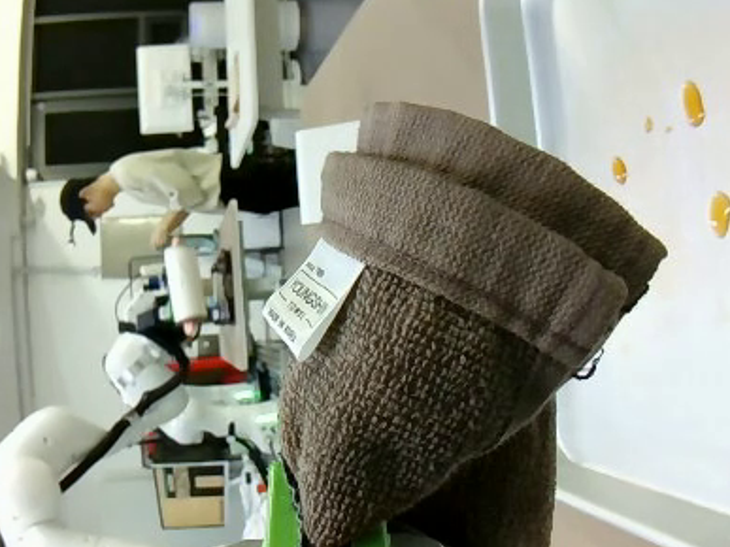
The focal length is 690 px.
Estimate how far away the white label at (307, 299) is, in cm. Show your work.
Actual size ≈ 1.9 cm
Opposite edges: (282, 338), (338, 254)
Apparent size = √((338 − 282)² + (338 − 254)²) = 101 px
Depth = focal length × actual size ÷ apparent size = 690 × 1.9 ÷ 101 = 13.0 cm
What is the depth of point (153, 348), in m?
1.196
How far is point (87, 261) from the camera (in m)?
5.726
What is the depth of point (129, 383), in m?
1.207
